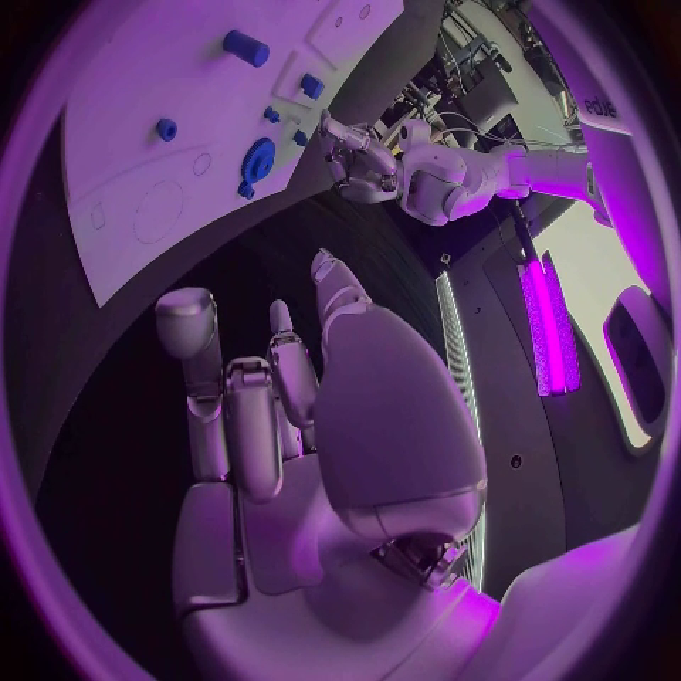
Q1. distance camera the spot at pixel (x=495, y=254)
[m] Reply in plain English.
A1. Relative to the camera, the spot at pixel (x=495, y=254) sits at a depth of 1.68 meters.

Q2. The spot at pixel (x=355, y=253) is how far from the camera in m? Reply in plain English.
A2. The camera sees the spot at pixel (x=355, y=253) at a depth of 1.32 meters.

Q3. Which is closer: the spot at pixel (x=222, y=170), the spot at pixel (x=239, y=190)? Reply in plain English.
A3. In this photo, of the spot at pixel (x=222, y=170) and the spot at pixel (x=239, y=190), the one closer to the camera is the spot at pixel (x=222, y=170).

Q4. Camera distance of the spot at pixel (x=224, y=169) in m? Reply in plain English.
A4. The depth of the spot at pixel (x=224, y=169) is 0.18 meters.

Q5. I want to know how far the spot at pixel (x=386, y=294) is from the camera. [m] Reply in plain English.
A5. The range from the camera to the spot at pixel (x=386, y=294) is 1.39 meters.

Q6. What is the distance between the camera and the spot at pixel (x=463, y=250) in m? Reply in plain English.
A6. From the viewpoint of this photo, the spot at pixel (x=463, y=250) is 2.12 meters away.

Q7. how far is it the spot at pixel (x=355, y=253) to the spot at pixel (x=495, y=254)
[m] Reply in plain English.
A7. The segment joining the spot at pixel (x=355, y=253) and the spot at pixel (x=495, y=254) has a length of 1.79 meters.

